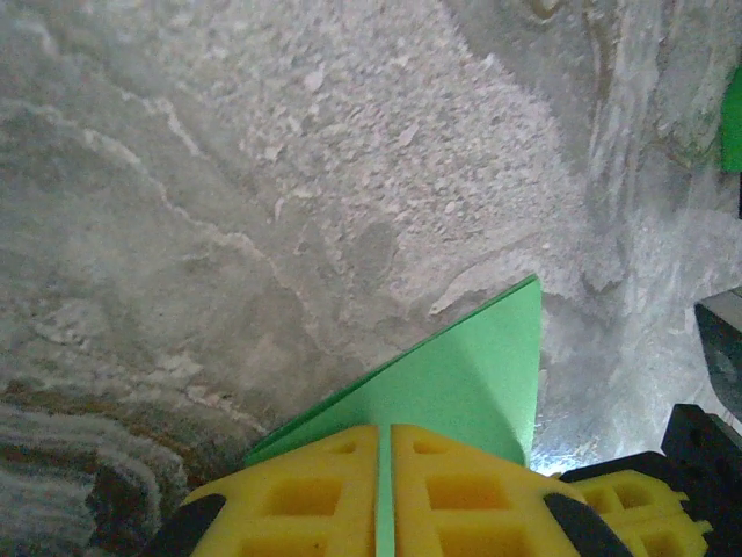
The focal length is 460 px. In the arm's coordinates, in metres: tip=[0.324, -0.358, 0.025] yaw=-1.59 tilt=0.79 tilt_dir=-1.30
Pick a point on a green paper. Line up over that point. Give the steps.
Green paper: at (465, 385)
Spot straight below the gripper: (361, 436)
Gap right in the image ≈ 0.036 m
Gap up in the image ≈ 0.000 m
Image right, in the arm's axes = (cos(yaw), sin(yaw)) = (cos(-1.59), sin(-1.59)) = (-0.019, -1.000)
Image up, in the arm's axes = (-sin(yaw), cos(yaw)) = (1.000, -0.019)
Move = gap right × image right + gap up × image up = 0.036 × (-0.019, -1.000) + 0.000 × (1.000, -0.019) = (-0.001, -0.036) m
Goal = tip + move = (0.324, -0.358) + (-0.001, -0.036) = (0.323, -0.394) m
Length of the move = √((-0.001)² + (-0.036)²) = 0.036 m
Lined up already (within 0.02 m)? 0.036 ≥ 0.02, so no
